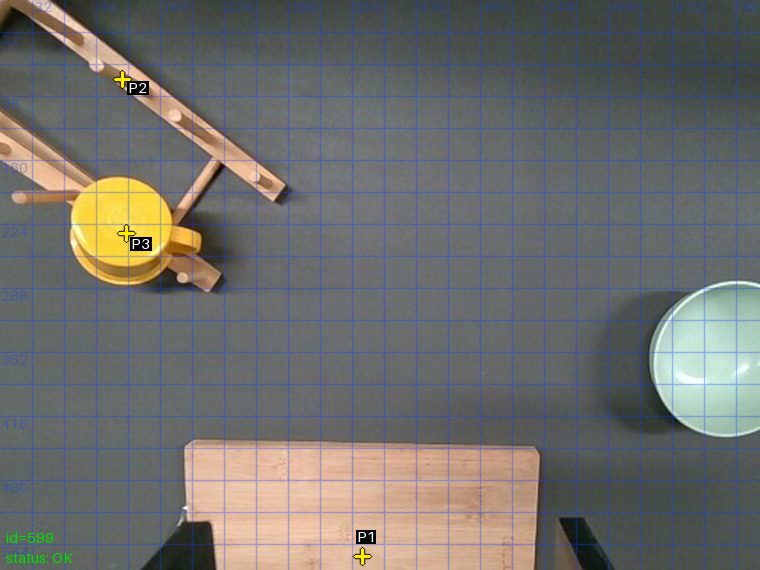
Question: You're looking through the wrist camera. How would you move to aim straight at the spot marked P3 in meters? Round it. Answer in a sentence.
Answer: The offset is 0.21 metres to the left and 0.11 metres up.

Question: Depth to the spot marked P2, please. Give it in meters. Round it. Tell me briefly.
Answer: Maybe 0.42 metres.

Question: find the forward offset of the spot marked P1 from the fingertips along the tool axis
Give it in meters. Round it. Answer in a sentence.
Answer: It's 0.38 metres.

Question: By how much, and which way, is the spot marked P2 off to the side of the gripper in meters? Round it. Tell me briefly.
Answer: Best guess: 0.21 metres to the left.

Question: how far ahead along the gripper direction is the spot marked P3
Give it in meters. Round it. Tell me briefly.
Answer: Roughly 0.27 metres ahead of the tips.

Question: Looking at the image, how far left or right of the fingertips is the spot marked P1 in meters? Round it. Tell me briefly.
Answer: From here, 0.05 metres to the left.

